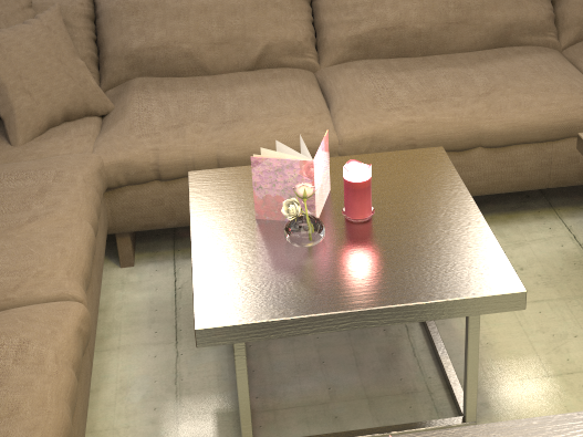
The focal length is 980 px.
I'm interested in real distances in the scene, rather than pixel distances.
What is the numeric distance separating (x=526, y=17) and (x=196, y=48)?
1055 mm

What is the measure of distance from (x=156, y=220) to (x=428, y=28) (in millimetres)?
1045

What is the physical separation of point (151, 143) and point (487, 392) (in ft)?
3.61

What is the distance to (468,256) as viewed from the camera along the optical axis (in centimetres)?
207

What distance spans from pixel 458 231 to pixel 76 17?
4.86 feet

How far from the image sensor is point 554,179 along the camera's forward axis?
9.31 feet

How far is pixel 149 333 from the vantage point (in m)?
2.58

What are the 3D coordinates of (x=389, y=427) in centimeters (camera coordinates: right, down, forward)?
(22, 46, 220)

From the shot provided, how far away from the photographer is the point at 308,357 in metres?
2.46

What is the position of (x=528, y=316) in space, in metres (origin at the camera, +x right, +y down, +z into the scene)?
(0.61, 0.25, 2.55)

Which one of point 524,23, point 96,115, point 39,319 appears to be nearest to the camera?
point 39,319

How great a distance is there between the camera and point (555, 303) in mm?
2598

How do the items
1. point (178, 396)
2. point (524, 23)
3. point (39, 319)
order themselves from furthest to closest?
point (524, 23) → point (178, 396) → point (39, 319)

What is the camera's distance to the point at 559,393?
7.55 feet

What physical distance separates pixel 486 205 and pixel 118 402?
132cm

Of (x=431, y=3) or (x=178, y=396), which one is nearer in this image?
(x=178, y=396)

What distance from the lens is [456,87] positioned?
113 inches

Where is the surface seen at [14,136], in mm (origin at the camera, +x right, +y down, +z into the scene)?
(-754, -224, 2672)

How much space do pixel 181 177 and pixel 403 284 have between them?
0.91m

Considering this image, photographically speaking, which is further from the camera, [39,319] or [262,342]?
[262,342]

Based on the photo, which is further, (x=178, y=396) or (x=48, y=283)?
(x=178, y=396)

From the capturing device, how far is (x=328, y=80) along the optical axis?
300 centimetres

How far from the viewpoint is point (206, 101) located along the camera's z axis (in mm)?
2898
